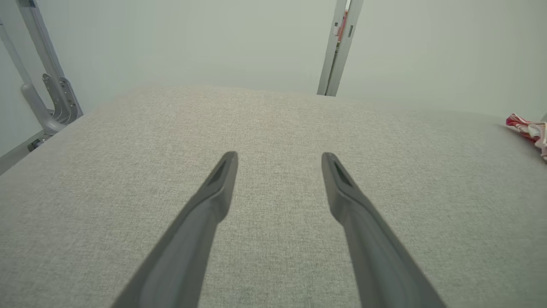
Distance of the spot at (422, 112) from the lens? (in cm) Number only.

45.6

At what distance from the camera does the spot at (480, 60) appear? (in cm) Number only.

71.9

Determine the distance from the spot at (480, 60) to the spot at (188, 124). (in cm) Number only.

101.8

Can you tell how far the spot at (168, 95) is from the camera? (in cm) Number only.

41.4

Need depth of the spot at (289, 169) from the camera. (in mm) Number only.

258

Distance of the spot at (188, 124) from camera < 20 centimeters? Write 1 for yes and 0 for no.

0

